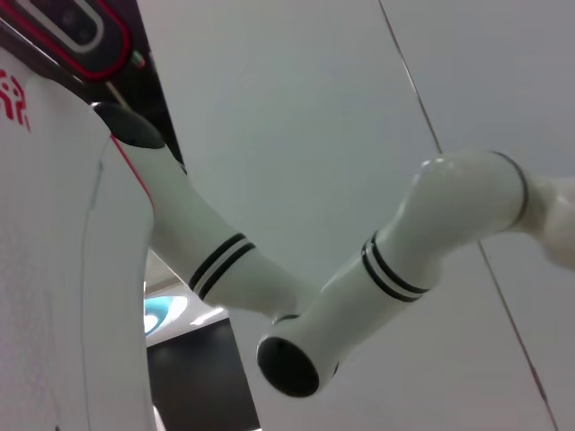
Tell me the distance from the viewpoint to the point at (184, 384). (in cm) 259.6 centimetres.
How far is the point at (523, 334) from where the picture was taken, in cm? 82.5 centimetres.
Camera-to-point at (423, 28) range, in cm? 91.5 centimetres.
From where the camera stands, is the point at (175, 354) or the point at (406, 356) closer? The point at (406, 356).
Estimate the distance between the camera and the point at (275, 131). (in cm) 96.2 centimetres.
Distance of the point at (212, 196) from the lens, in cm? 97.5 centimetres.
Measure the straight-line distance from the point at (212, 196) to the point at (184, 384). (in cm) 186.1 centimetres.
